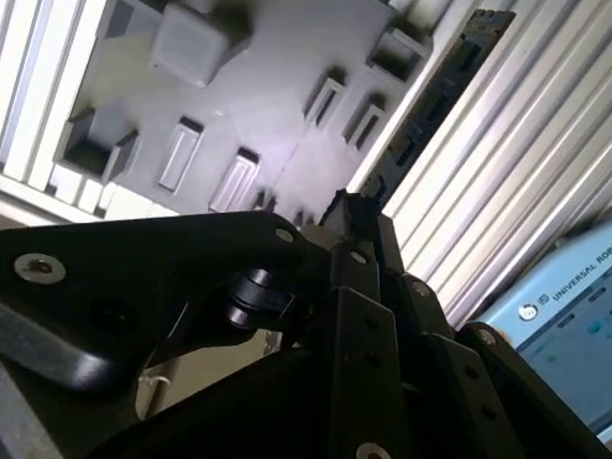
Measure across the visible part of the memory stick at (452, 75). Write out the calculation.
Physical size ~ 6.0 cm
Edge pixels: (383, 180), (495, 12)
Size in pixels = sqrt((495 - 383)**2 + (180 - 12)**2) = 202 px
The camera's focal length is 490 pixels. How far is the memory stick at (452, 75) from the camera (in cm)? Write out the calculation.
Depth = focal length * physical size / size in pixels = 490 * 6.0 / 202 = 14.6 cm
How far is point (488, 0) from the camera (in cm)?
34.5
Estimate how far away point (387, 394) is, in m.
0.077
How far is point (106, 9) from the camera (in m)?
0.296
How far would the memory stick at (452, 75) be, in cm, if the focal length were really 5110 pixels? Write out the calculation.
Depth = focal length * physical size / size in pixels = 5110 * 6.0 / 202 = 151.8 cm
